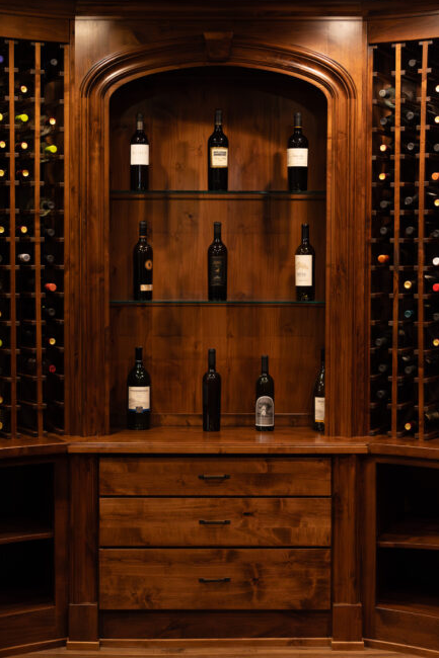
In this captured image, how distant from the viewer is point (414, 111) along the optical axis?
4788 mm

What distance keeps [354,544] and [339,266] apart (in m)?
1.17

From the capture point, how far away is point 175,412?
5.26 metres

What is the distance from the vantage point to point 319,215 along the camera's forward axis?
5227mm

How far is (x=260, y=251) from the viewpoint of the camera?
5.25 metres

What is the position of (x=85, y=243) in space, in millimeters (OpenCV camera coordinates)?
(-561, -358, 4873)

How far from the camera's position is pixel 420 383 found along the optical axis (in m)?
4.71

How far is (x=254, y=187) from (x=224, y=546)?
1632 mm

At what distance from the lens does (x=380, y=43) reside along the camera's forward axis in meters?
4.86

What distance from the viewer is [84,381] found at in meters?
4.88

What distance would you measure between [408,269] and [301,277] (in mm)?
548

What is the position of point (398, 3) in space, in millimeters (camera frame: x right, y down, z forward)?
(738, -1338, 4809)

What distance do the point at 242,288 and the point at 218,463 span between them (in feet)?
3.02

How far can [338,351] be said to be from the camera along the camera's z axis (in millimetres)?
4869

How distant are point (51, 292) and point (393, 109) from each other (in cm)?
163

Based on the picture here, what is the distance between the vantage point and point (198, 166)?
526 cm

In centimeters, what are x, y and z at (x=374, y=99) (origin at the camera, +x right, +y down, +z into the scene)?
(65, -97, 490)

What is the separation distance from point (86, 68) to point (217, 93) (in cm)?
66
